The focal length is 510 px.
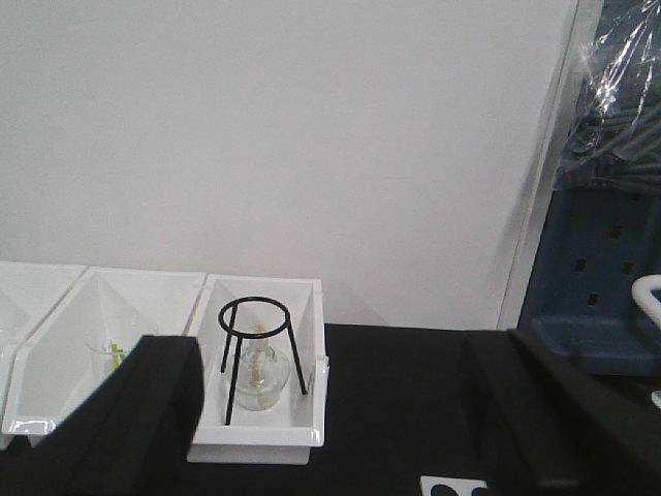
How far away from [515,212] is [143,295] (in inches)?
21.11

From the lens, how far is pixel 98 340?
68.4 centimetres

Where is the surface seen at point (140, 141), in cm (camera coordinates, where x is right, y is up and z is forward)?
(-24.9, 12.1, 68.2)

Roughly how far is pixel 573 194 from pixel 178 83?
545 mm

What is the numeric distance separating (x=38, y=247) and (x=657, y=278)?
32.14 inches

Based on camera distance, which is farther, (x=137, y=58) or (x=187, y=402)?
(x=137, y=58)

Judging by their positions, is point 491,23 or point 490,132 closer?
point 491,23

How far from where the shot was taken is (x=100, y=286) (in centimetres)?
68.7

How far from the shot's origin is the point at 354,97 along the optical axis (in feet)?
2.183

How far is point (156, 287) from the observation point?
0.695m

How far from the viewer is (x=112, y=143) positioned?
0.682 meters

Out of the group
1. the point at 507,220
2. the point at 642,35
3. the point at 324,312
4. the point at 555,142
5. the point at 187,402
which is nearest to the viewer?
the point at 187,402

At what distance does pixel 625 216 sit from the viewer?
717mm

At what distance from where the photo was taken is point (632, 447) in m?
0.068

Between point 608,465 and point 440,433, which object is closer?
point 608,465

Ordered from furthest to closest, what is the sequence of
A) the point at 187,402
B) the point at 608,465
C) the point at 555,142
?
the point at 555,142, the point at 187,402, the point at 608,465

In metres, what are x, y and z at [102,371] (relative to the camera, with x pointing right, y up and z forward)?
(-0.253, -0.156, 0.578)

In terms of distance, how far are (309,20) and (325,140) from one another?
14.9 cm

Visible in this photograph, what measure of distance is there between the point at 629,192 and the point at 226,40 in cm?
57.0

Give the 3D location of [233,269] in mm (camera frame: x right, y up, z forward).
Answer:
(-142, -55, 766)

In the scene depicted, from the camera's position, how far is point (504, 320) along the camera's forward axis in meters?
0.804

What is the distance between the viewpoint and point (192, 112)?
26.28 inches

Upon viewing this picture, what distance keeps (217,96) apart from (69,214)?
10.74 inches
